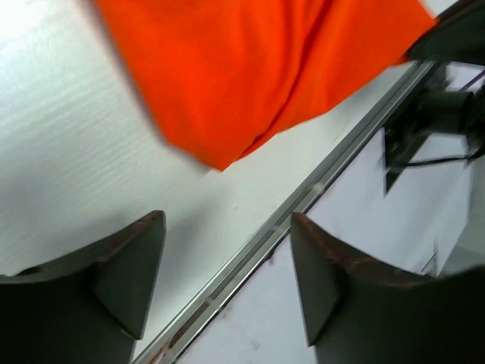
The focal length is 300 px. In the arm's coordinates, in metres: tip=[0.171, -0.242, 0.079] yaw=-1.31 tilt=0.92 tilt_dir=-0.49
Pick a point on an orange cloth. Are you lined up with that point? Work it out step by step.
Orange cloth: pixel (229, 72)
Spot straight below the gripper: (160, 189)
Error right in the picture ≈ 0.035 m
Error up in the picture ≈ 0.073 m
Picture right, in the arm's axes = (cos(yaw), sin(yaw)) = (cos(-1.31), sin(-1.31)) = (0.258, -0.966)
Picture up, in the arm's axes = (-sin(yaw), cos(yaw)) = (0.966, 0.258)
Move = error right × picture right + error up × picture up = 0.035 × (0.258, -0.966) + 0.073 × (0.966, 0.258) = (0.080, -0.015) m
Goal = tip + move = (0.171, -0.242) + (0.080, -0.015) = (0.251, -0.257) m
Length of the move = √(0.080² + (-0.015)²) = 0.081 m
Lined up (within 0.02 m)? 0.081 ≥ 0.02, so no
